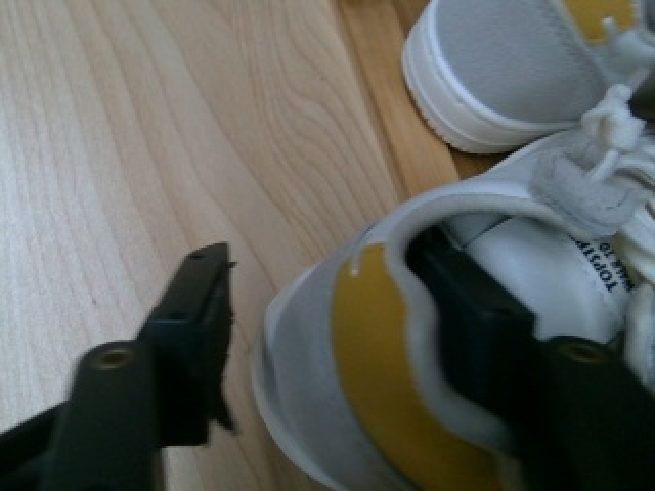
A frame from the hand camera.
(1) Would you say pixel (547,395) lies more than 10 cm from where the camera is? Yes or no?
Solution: No.
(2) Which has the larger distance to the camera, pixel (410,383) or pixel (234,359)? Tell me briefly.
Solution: Of pixel (410,383) and pixel (234,359), the more remote from the camera is pixel (234,359).
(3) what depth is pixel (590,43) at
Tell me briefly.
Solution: In this image, the depth of pixel (590,43) is roughly 13.1 cm.
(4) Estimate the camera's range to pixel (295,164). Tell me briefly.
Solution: From where the picture was taken, pixel (295,164) is about 16.1 cm away.
